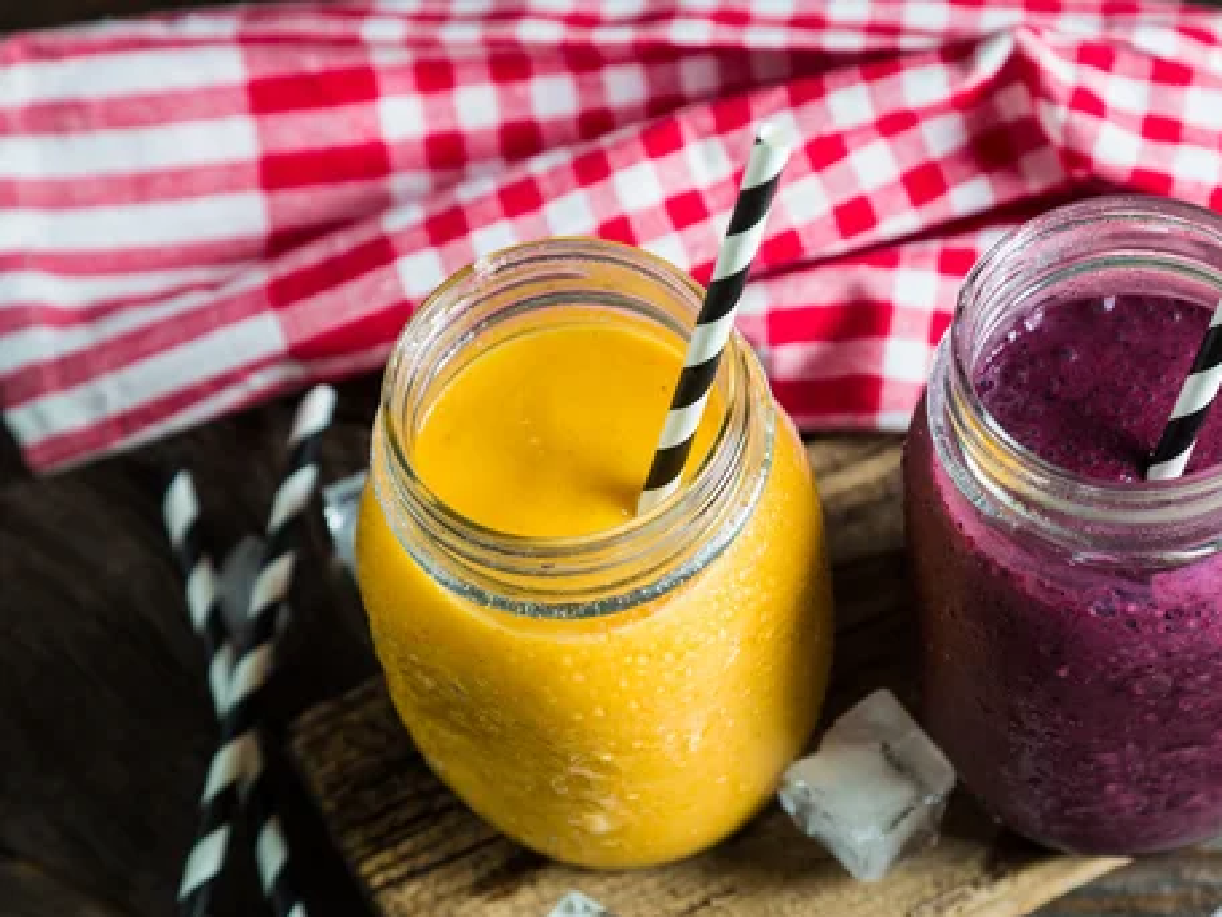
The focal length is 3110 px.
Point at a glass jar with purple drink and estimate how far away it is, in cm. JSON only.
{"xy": [1110, 561], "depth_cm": 55.2}
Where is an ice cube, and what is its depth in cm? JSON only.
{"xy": [869, 786], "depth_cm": 64.0}
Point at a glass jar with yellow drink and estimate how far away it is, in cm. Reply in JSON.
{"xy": [566, 567], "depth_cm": 53.9}
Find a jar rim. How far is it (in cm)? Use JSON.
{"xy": [580, 556], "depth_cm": 53.7}
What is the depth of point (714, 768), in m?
0.612
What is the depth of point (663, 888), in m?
0.655
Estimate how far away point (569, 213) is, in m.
0.727
